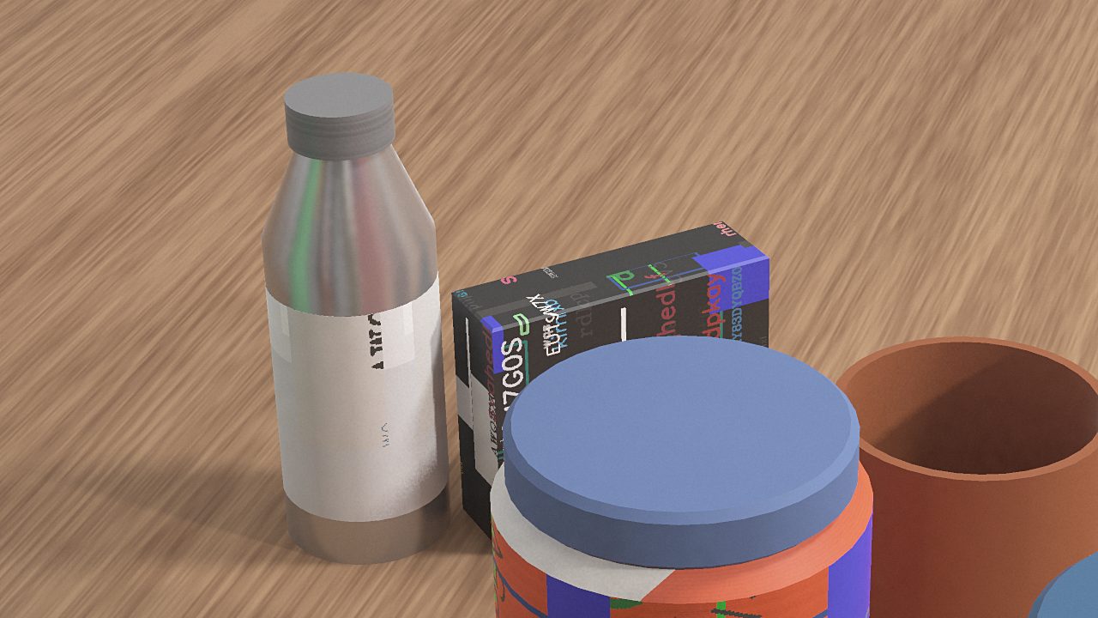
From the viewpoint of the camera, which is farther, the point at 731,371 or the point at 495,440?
the point at 495,440

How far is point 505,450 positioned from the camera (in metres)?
0.608

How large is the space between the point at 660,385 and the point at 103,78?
0.534 metres

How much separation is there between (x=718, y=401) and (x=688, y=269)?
16.8cm

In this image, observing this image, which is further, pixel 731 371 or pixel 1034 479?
pixel 1034 479

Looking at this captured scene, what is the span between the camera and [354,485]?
0.776m

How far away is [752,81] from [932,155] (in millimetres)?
96

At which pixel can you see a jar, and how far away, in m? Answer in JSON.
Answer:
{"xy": [681, 487], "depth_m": 0.587}

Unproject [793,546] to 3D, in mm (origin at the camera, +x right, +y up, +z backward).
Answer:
(54, -52, -591)

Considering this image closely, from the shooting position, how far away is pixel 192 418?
0.865 m

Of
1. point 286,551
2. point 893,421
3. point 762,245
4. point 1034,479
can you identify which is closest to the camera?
point 1034,479

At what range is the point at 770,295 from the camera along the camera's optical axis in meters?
0.926

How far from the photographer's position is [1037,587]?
2.275 ft

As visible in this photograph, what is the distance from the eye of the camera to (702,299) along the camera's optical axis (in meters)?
0.785

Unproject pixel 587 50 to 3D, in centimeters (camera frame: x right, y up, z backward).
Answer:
(1.6, 10.7, -111.6)

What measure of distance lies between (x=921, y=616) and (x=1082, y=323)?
0.761 feet

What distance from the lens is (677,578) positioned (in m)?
0.585

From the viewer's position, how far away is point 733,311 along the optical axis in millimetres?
792
